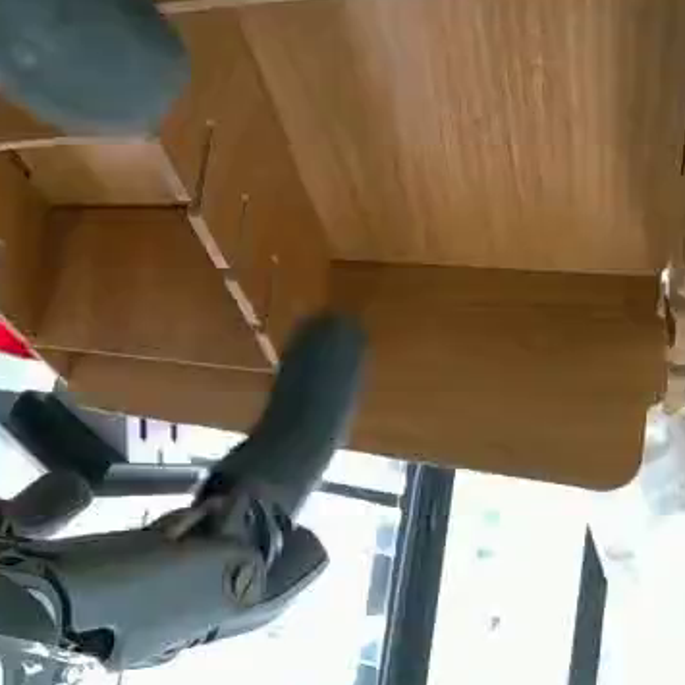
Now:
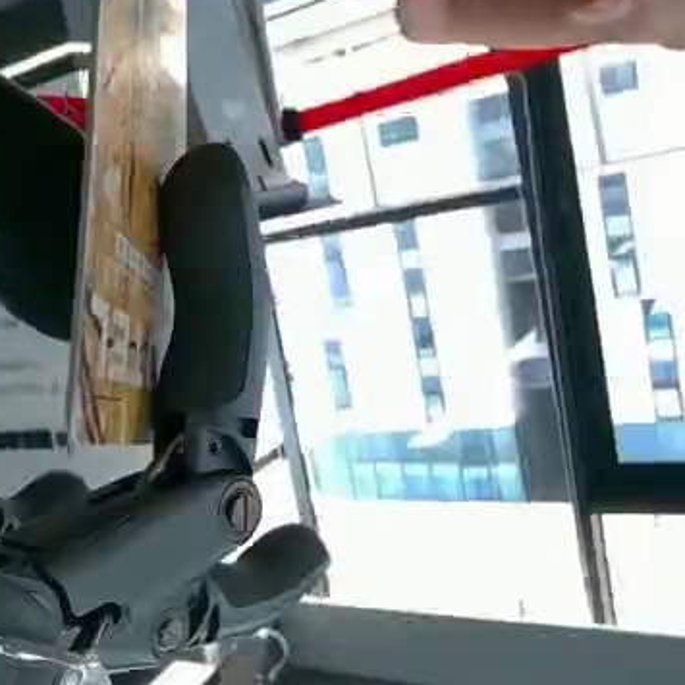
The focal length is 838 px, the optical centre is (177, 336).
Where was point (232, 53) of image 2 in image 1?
hidden
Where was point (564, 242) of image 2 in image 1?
[424, 554]
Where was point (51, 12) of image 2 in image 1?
hidden
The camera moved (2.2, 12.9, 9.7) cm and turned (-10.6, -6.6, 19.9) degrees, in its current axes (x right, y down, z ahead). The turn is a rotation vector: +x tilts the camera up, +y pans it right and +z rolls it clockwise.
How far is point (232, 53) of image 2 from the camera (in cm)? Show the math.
Match in image 1: hidden, so can't triangulate
Depth ≈ 140.5 cm
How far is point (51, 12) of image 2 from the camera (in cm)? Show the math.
Match in image 1: hidden, so can't triangulate
Depth ≈ 309.4 cm
